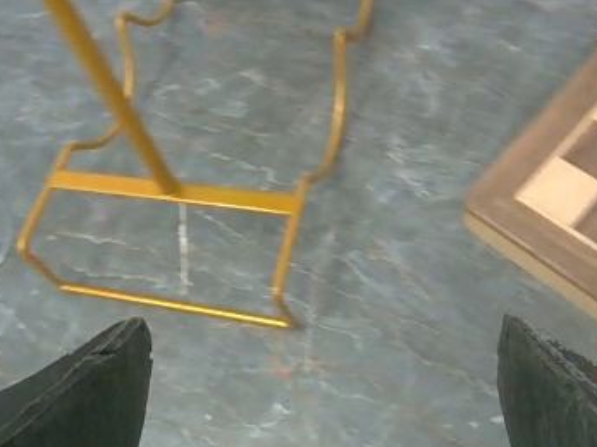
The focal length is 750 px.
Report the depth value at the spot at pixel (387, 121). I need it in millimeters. 458 mm
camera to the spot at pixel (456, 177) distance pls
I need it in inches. 16.9 in
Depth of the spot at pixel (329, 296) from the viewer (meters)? 0.412 m
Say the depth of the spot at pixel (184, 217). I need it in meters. 0.458 m
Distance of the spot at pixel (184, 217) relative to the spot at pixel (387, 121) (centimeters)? 13.8 cm
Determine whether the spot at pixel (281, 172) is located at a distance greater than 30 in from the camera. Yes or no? no
